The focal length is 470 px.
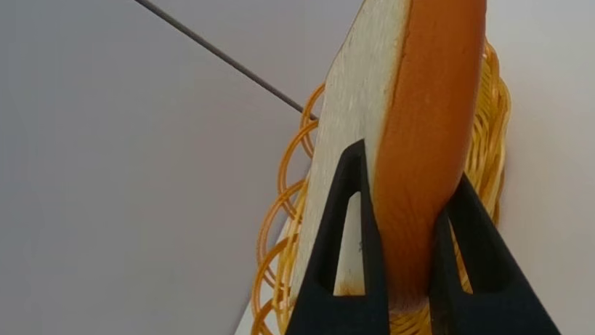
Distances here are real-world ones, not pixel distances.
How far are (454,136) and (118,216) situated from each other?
0.700ft

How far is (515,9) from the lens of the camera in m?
0.259

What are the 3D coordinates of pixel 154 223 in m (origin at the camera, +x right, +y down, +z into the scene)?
(-0.079, 0.031, 0.275)

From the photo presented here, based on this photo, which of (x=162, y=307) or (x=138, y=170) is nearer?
(x=138, y=170)

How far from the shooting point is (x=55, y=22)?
0.235 meters

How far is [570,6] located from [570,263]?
139 mm

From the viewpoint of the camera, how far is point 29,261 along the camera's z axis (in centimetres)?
24.3

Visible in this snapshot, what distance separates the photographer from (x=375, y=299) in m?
0.083

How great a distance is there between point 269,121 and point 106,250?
0.119 m

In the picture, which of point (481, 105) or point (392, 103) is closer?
point (392, 103)

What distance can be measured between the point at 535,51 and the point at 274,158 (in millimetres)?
170

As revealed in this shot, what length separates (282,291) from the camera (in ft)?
0.739

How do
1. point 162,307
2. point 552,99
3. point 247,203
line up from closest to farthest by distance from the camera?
point 552,99
point 162,307
point 247,203

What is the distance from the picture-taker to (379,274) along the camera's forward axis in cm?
8.8

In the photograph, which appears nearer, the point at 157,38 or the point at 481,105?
the point at 481,105

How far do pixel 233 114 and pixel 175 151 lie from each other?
0.041 meters

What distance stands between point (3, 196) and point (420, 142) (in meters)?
0.212

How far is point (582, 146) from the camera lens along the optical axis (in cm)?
19.6

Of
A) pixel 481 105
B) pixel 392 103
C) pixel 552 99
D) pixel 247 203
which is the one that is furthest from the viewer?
pixel 247 203

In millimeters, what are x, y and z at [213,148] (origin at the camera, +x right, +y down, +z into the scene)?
(-49, -11, 288)

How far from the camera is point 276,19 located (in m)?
0.299

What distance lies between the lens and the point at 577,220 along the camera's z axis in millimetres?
185

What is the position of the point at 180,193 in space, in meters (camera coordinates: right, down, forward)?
(-0.066, 0.015, 0.281)
